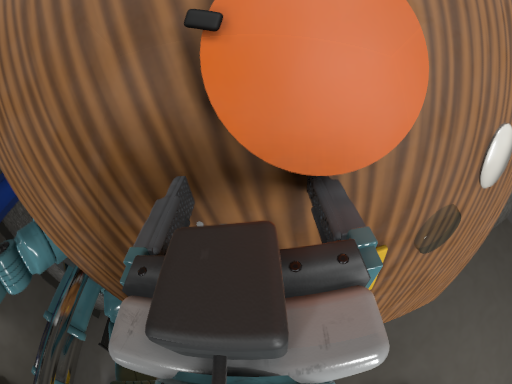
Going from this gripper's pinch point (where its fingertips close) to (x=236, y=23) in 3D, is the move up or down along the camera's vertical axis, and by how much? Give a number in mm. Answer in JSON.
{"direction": "up", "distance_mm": 55}

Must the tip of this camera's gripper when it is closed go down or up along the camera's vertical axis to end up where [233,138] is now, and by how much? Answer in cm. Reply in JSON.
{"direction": "up", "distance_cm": 3.0}

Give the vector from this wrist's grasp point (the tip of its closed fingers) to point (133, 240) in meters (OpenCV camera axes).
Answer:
(-0.137, 0.065, 0.044)

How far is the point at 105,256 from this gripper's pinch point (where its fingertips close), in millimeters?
248

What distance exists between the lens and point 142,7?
0.07m

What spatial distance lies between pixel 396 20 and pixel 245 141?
0.09m

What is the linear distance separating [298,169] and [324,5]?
0.247 feet

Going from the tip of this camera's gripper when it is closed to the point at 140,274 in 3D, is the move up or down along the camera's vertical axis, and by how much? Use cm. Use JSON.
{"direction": "down", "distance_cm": 4.1}

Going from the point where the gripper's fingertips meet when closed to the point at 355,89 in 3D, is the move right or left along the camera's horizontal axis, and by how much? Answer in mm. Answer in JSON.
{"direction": "right", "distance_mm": 49}

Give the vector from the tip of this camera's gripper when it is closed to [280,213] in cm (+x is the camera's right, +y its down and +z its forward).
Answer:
(2.9, 2.7, 2.1)

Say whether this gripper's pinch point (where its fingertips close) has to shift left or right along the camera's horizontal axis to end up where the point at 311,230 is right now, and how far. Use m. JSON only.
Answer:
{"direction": "right", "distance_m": 0.062}

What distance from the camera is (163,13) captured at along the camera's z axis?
8.0cm

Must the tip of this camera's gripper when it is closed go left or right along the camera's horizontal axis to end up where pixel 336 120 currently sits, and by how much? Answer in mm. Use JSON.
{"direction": "right", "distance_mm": 42}

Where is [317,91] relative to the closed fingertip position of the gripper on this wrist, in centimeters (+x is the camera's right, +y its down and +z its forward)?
(3.2, -3.3, -8.6)

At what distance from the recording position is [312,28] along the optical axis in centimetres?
5.7

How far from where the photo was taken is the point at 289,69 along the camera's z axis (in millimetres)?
67

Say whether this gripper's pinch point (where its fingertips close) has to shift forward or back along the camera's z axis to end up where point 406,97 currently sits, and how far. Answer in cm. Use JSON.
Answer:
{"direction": "back", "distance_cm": 8.8}

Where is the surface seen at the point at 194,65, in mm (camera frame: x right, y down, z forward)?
(-38, -79, 105)

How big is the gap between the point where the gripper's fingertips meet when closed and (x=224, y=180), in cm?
1.8

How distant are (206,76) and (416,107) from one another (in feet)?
0.33
